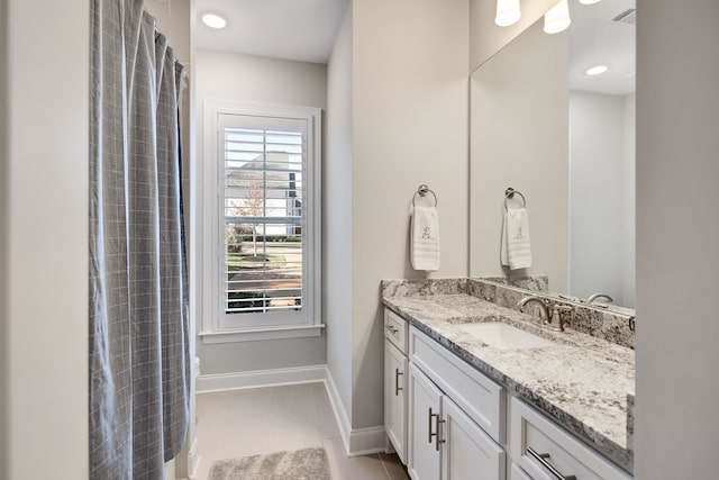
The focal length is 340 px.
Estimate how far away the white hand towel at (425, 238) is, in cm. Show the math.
Edge pixels: (425, 206), (425, 271)
Physical size ≈ 38.0 cm
Size in pixels = 271 - 206 = 65 px
Depth = focal length × physical size / size in pixels = 340 × 38.0 / 65 = 198.8 cm
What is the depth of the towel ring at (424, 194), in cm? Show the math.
Edge pixels: (412, 198), (437, 198)
Physical size ≈ 14.8 cm
Size in pixels = 437 - 412 = 25 px
Depth = focal length × physical size / size in pixels = 340 × 14.8 / 25 = 201.3 cm
